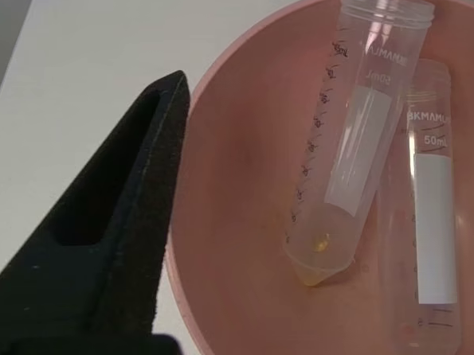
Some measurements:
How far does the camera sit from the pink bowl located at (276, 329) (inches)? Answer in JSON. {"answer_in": 7.0}
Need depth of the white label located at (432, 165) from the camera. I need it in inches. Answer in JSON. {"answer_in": 7.4}
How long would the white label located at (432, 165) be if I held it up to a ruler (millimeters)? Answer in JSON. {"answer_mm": 51}
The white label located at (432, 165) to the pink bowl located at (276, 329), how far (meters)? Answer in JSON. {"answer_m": 0.080}
